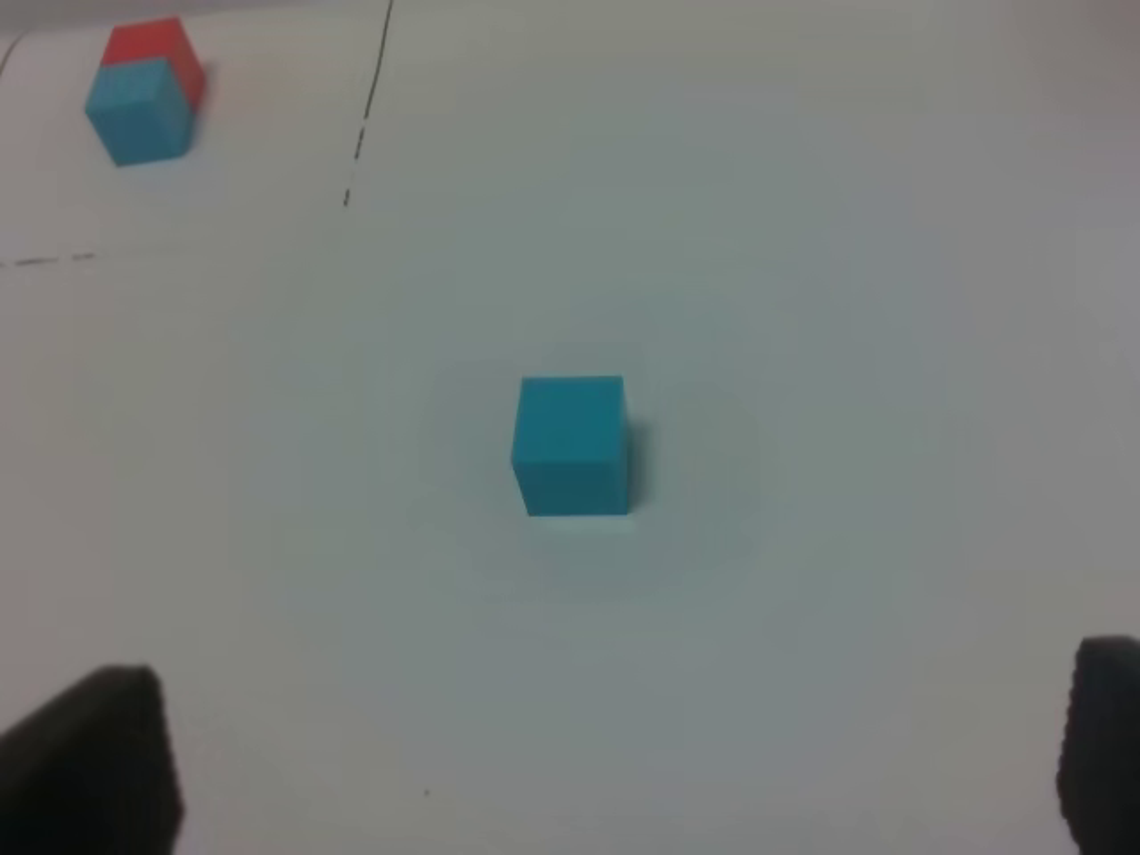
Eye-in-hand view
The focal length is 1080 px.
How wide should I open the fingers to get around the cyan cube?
The width across the cyan cube works out to 43 mm.

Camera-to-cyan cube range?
By my estimate, the cyan cube is 405 mm from the camera.

